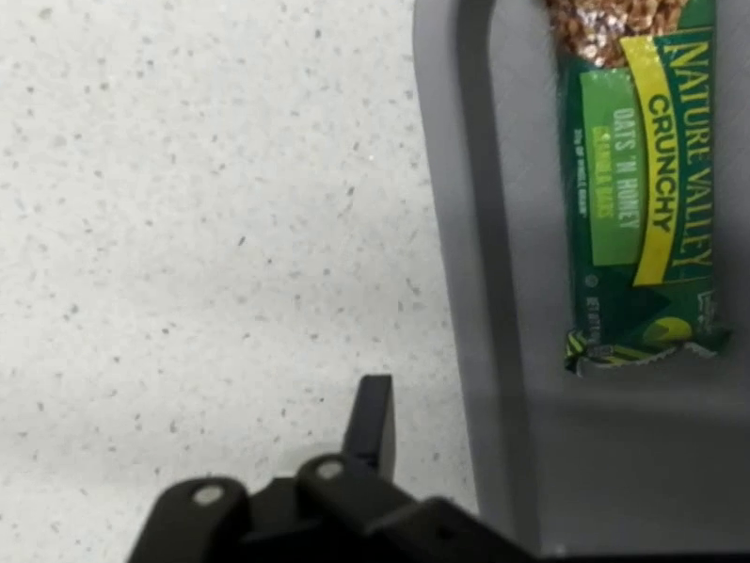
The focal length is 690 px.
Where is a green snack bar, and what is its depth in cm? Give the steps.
Pixel: (637, 58)
Opposite edges: (564, 180), (712, 171)
Size in the image = √((712 − 564)² + (180 − 171)²) = 148 px
Actual size ≈ 3.9 cm
Depth = focal length × actual size ÷ size in the image = 690 × 3.9 ÷ 148 = 18.2 cm
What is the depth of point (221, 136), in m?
0.214
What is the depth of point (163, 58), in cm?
20.7
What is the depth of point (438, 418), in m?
0.243
